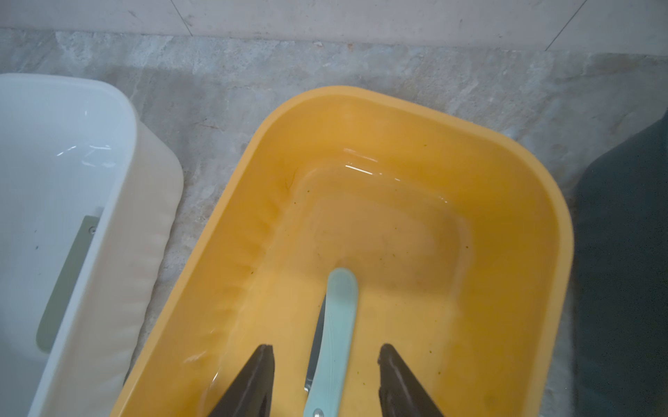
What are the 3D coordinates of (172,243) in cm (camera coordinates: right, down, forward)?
(-12.9, 1.9, 19.9)

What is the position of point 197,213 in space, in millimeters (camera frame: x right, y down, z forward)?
(-110, -4, 202)

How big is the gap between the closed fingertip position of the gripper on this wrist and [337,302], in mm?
62

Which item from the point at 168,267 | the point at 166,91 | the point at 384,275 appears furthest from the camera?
the point at 166,91

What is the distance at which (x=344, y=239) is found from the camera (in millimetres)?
177

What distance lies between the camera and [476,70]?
0.202 m

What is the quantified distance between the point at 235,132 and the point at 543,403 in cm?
29.2

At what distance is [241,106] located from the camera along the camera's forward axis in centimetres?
22.2

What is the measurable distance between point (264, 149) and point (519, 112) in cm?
20.5

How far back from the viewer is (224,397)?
0.219 feet

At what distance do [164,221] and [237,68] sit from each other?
0.508 feet

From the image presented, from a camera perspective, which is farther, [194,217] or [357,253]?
[194,217]

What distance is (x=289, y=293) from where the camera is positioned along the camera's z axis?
17.3 cm

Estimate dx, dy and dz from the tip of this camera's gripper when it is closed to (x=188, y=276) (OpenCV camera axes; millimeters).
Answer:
(-70, -24, 23)

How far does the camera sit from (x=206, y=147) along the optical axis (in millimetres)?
216

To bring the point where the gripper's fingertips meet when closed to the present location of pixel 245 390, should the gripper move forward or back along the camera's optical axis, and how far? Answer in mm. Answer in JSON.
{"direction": "back", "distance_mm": 27}

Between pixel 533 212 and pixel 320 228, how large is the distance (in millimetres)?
126

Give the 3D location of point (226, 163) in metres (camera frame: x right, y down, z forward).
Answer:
(-0.089, -0.047, 0.211)

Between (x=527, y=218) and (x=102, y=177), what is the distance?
32.7cm

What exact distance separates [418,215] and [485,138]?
0.223 ft

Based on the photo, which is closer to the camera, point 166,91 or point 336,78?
point 336,78

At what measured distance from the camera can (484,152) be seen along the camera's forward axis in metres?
0.124

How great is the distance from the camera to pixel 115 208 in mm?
134

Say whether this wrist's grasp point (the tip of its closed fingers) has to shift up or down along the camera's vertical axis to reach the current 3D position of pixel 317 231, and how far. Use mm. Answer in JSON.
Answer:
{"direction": "up", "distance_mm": 42}

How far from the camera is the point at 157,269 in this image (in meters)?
0.185

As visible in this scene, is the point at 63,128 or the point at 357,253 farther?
the point at 63,128

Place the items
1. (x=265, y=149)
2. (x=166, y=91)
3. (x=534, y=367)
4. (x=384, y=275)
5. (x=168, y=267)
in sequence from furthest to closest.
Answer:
(x=166, y=91), (x=168, y=267), (x=384, y=275), (x=265, y=149), (x=534, y=367)
